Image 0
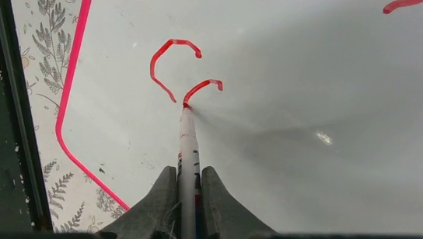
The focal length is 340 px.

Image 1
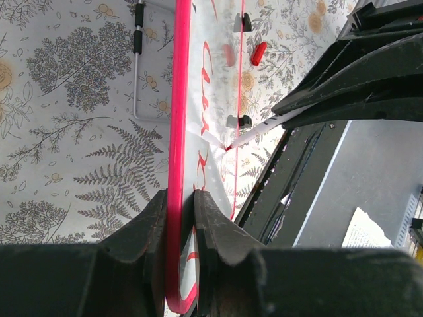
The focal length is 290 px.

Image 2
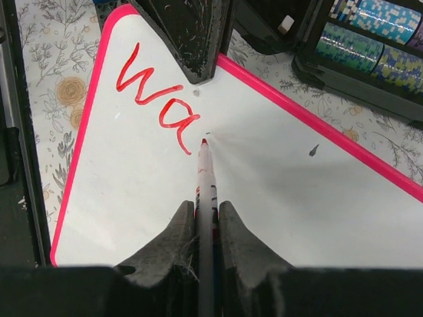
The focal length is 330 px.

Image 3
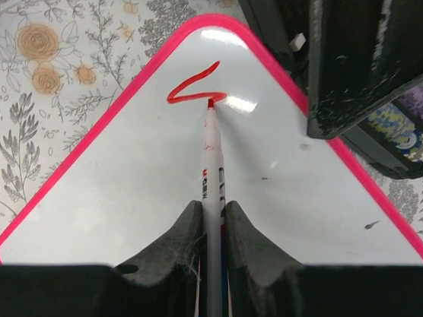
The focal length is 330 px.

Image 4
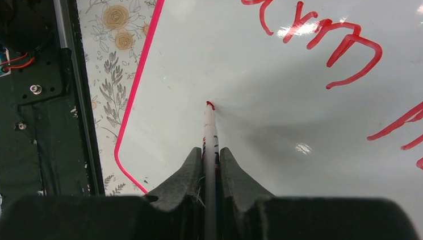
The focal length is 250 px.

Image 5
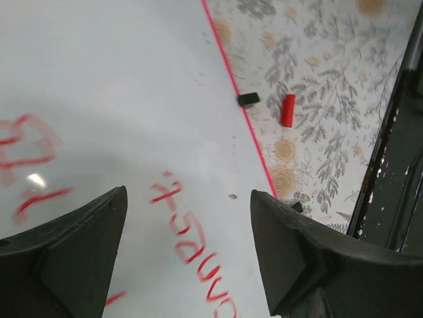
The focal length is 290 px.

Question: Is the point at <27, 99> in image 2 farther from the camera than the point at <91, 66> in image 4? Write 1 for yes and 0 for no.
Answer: 1

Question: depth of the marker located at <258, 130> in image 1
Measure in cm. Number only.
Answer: 26.6

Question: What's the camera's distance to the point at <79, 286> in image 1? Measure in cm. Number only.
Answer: 3.1

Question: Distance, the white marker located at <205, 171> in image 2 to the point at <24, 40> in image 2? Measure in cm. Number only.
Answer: 41.1

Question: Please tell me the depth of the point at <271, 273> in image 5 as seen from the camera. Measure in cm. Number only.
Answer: 11.1

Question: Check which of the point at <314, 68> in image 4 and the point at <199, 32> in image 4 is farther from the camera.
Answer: point at <199, 32> in image 4

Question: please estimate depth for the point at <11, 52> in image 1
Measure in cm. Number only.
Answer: 26.9

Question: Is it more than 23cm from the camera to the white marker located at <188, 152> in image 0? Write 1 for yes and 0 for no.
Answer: 0

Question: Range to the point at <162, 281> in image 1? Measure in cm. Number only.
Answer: 9.4

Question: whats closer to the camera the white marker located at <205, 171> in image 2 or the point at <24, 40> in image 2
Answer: white marker located at <205, 171> in image 2

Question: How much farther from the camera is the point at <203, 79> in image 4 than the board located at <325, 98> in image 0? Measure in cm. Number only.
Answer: 2.4

